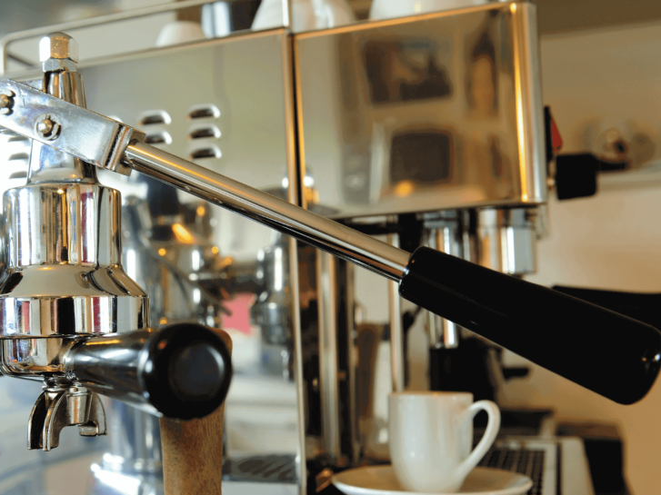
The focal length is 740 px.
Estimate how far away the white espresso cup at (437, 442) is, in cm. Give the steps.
Endpoints: (388, 430), (499, 430)
True size: about 7.4 cm
Size in the image = 499 - 388 = 111 px
Depth = focal length * true size / size in the image = 740 * 7.4 / 111 = 49.3 cm
